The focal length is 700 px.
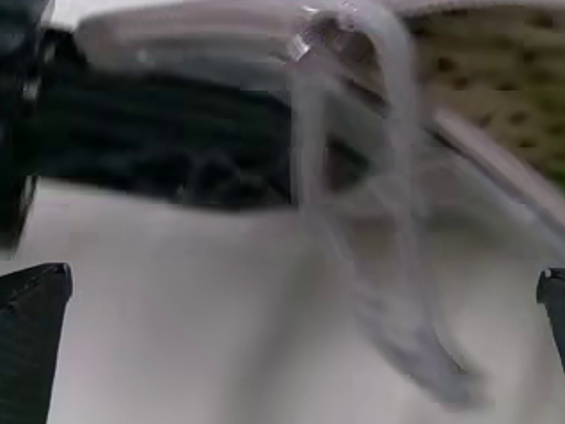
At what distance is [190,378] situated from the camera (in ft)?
0.59

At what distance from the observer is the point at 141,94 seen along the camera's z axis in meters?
0.14

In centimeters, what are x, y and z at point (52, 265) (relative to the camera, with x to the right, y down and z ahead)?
(-3.2, 0.7, 9.6)

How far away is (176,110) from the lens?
137 millimetres

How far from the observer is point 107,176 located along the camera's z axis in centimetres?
14.2

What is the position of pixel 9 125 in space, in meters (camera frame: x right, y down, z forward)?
(-0.052, -0.017, 0.130)

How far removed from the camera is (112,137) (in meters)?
0.14

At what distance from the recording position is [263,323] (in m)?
0.18

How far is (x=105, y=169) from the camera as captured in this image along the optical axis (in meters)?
0.14

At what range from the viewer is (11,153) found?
5.24 inches

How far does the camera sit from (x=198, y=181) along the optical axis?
0.478 feet
